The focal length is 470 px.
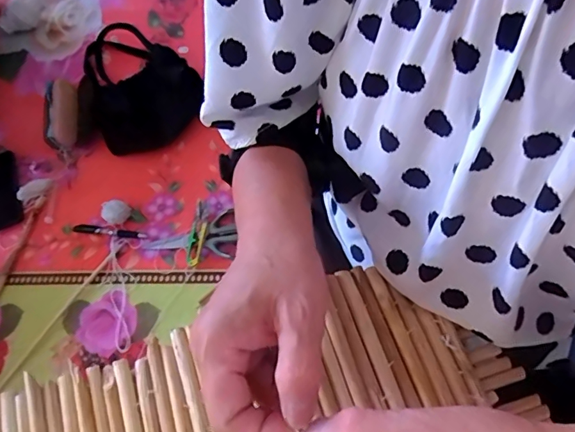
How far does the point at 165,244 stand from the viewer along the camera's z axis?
812 millimetres

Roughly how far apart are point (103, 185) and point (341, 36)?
0.707 metres

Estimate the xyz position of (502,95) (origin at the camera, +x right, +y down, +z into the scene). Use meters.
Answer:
(0.091, -0.051, 0.200)

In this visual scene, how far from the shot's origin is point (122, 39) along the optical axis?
3.298ft

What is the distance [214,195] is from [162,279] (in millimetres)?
173

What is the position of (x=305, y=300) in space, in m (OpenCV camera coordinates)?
(0.009, 0.042, 0.236)

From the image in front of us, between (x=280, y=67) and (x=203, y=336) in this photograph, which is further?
(x=280, y=67)

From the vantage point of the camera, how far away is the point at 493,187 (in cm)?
24.1

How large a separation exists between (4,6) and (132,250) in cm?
69.7

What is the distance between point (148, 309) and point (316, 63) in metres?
0.591

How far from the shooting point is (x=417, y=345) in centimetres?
31.1

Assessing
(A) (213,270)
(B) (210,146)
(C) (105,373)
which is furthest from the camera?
(B) (210,146)

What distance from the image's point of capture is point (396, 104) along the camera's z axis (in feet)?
0.809

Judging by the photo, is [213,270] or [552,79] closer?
[552,79]

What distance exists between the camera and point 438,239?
0.269 meters

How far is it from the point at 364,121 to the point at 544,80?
106 millimetres

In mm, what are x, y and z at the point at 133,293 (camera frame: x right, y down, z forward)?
(-256, 128, 784)

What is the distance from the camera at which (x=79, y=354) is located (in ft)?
2.457

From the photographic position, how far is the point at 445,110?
0.777ft

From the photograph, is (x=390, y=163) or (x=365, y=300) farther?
(x=365, y=300)

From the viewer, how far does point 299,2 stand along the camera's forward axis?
0.822 feet

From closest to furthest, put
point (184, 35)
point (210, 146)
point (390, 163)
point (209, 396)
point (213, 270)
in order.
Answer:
point (209, 396) < point (390, 163) < point (213, 270) < point (210, 146) < point (184, 35)

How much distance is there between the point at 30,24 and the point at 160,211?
1.838 feet
